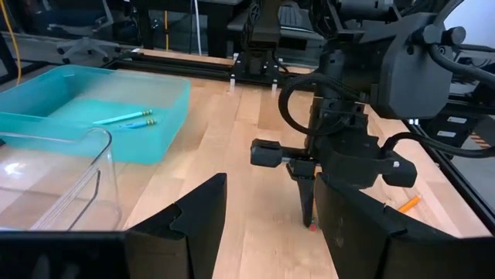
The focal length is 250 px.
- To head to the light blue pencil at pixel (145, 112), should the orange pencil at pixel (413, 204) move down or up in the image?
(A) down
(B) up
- B
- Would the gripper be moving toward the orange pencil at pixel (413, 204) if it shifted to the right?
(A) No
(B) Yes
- B
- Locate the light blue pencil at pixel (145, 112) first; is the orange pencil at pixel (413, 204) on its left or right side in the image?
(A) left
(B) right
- B
